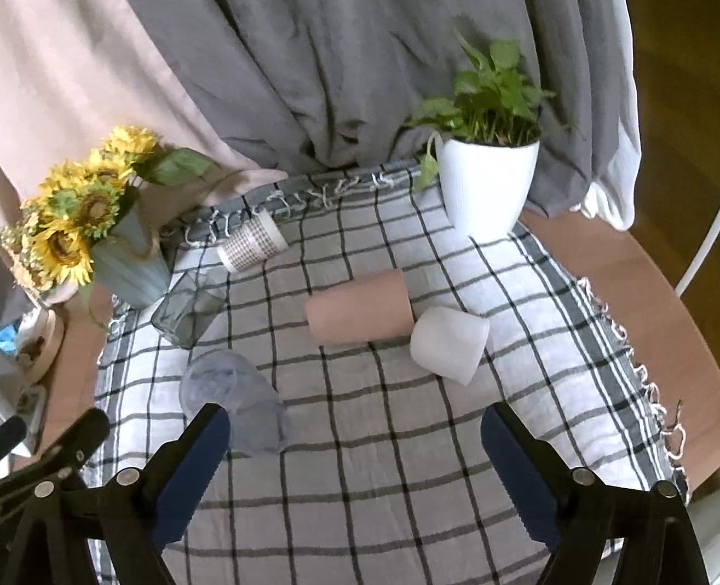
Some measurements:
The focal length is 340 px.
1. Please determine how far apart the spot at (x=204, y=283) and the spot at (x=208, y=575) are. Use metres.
roughly 0.414 metres
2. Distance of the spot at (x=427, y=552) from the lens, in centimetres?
roughly 22.6 centimetres
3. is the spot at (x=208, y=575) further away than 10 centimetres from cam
yes
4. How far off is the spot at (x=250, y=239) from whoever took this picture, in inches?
roughly 18.1 inches
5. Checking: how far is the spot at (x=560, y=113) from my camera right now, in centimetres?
roughly 37.2 centimetres
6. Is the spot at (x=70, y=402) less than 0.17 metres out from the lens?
no
